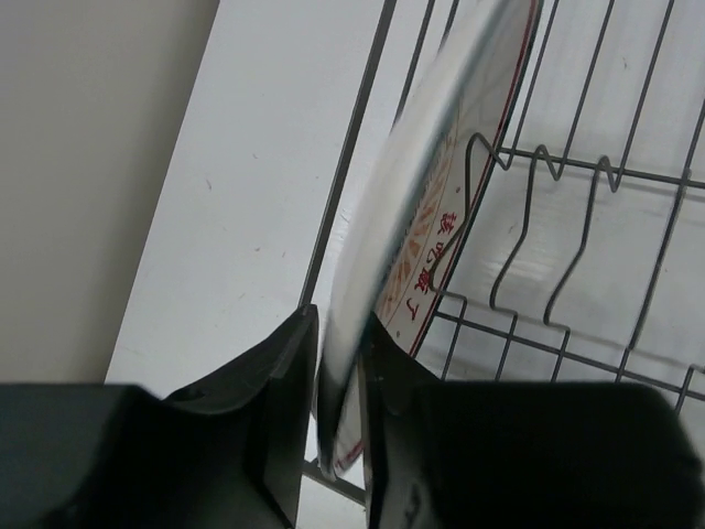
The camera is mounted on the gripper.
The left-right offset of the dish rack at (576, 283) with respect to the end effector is 5.7 inches right.
